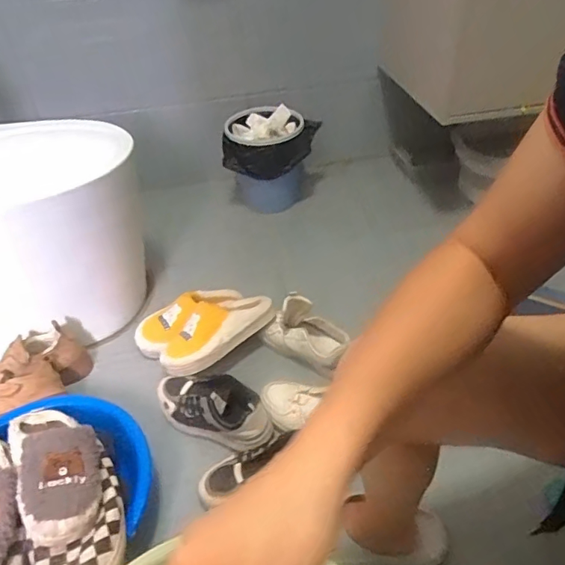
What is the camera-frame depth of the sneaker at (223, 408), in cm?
88.6
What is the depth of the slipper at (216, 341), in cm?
98.9
